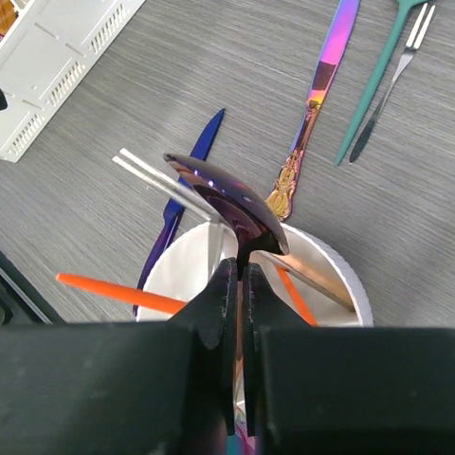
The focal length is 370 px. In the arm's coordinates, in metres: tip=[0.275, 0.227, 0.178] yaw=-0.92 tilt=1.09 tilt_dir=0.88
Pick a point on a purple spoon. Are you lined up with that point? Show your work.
Purple spoon: at (257, 227)
Going straight down, the gripper lands at: (309, 280)
Gap right in the picture ≈ 0.015 m (measured in the arm's xy plane; from this camera angle, the point appears left of the landing spot)
Gap up in the picture ≈ 0.014 m
Picture right, in the arm's axes = (cos(yaw), sin(yaw)) = (cos(-0.92), sin(-0.92)) = (0.606, -0.796)
Picture up, in the arm's axes = (-sin(yaw), cos(yaw)) = (0.796, 0.606)
Move = gap right * picture right + gap up * picture up = 0.015 * (0.606, -0.796) + 0.014 * (0.796, 0.606) = (0.020, -0.003) m
New position = tip + move = (0.275, 0.227) + (0.020, -0.003) = (0.295, 0.224) m
Distance to move = sqrt(0.020^2 + (-0.003)^2) = 0.02022 m
Lined up (within 0.02 m)? 0.02022 >= 0.02, so no
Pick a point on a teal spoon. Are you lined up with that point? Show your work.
Teal spoon: at (393, 40)
Going straight down, the gripper lands at: (309, 280)
Gap right in the picture ≈ 0.063 m
Gap up in the picture ≈ 0.188 m
Picture right, in the arm's axes = (cos(yaw), sin(yaw)) = (cos(-0.92), sin(-0.92)) = (0.606, -0.796)
Picture up, in the arm's axes = (-sin(yaw), cos(yaw)) = (0.796, 0.606)
Move = gap right * picture right + gap up * picture up = 0.063 * (0.606, -0.796) + 0.188 * (0.796, 0.606) = (0.188, 0.064) m
New position = tip + move = (0.275, 0.227) + (0.188, 0.064) = (0.463, 0.291) m
Distance to move = sqrt(0.188^2 + 0.064^2) = 0.199 m
Lined up (within 0.02 m)? 0.199 >= 0.02, so no
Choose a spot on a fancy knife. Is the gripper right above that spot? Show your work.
Fancy knife: at (338, 33)
Going straight down, the gripper lands at: (309, 280)
Gap right in the picture ≈ 0.020 m
Gap up in the picture ≈ 0.208 m
Picture right, in the arm's axes = (cos(yaw), sin(yaw)) = (cos(-0.92), sin(-0.92)) = (0.606, -0.796)
Picture up, in the arm's axes = (-sin(yaw), cos(yaw)) = (0.796, 0.606)
Move = gap right * picture right + gap up * picture up = 0.020 * (0.606, -0.796) + 0.208 * (0.796, 0.606) = (0.178, 0.110) m
New position = tip + move = (0.275, 0.227) + (0.178, 0.110) = (0.453, 0.337) m
Distance to move = sqrt(0.178^2 + 0.110^2) = 0.209 m
Lined up (within 0.02 m)? 0.209 >= 0.02, so no
